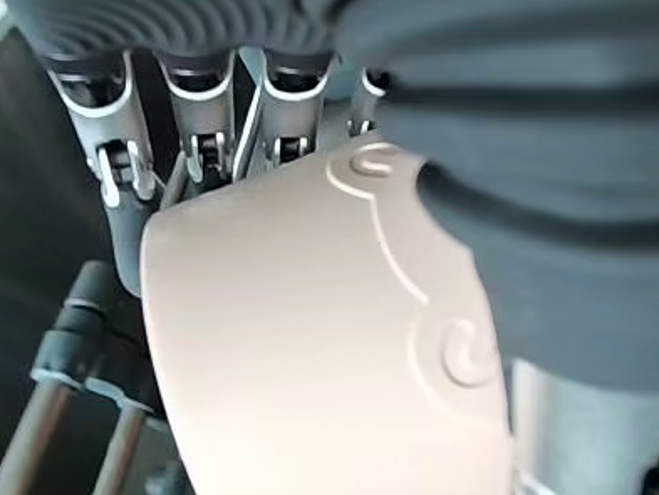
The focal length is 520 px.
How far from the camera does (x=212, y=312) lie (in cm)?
10.2

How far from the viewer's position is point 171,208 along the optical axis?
12.1cm

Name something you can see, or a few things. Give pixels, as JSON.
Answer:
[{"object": "mug", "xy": [307, 385]}]

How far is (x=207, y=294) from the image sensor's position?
4.09 inches

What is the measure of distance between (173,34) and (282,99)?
6.7 centimetres

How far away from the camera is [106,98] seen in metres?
0.124

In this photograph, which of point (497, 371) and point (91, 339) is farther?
point (91, 339)

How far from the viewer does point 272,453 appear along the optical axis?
0.098 metres

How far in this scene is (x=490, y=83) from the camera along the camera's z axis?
0.057 m

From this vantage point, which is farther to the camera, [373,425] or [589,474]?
[373,425]

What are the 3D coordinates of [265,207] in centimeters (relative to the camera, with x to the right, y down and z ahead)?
(-1.4, -0.9, 11.2)

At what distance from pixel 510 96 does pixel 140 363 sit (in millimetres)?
143

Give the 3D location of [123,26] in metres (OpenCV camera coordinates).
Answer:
(-0.033, -0.035, 0.080)

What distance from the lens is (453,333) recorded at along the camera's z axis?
0.323 feet

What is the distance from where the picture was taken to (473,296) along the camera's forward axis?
9.7 centimetres

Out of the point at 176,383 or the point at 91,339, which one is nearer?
the point at 176,383

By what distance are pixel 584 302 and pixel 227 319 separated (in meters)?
0.063
